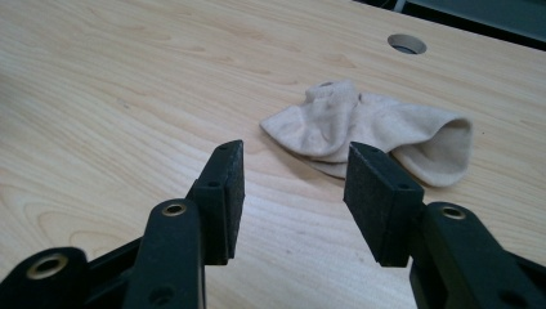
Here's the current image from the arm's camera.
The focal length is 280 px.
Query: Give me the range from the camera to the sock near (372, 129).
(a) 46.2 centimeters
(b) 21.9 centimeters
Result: (b) 21.9 centimeters
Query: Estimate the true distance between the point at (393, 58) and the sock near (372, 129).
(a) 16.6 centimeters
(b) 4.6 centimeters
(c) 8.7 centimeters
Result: (a) 16.6 centimeters
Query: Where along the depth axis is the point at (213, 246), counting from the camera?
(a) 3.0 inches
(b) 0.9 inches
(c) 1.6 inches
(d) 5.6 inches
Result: (a) 3.0 inches
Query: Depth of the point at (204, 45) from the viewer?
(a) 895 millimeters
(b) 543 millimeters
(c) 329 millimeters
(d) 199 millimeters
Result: (c) 329 millimeters
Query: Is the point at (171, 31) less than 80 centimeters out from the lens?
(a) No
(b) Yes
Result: (b) Yes
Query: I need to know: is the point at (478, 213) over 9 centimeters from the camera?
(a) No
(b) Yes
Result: (b) Yes
